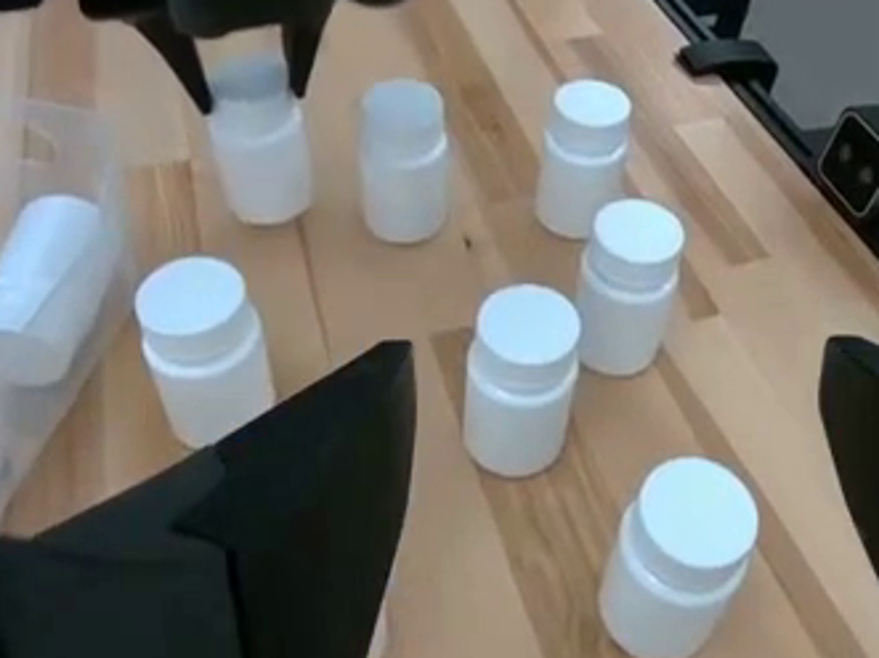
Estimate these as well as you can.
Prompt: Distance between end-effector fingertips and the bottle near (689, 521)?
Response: 15.7 cm

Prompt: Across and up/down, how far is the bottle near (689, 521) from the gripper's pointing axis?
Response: 3.0 cm to the right, 10.9 cm down

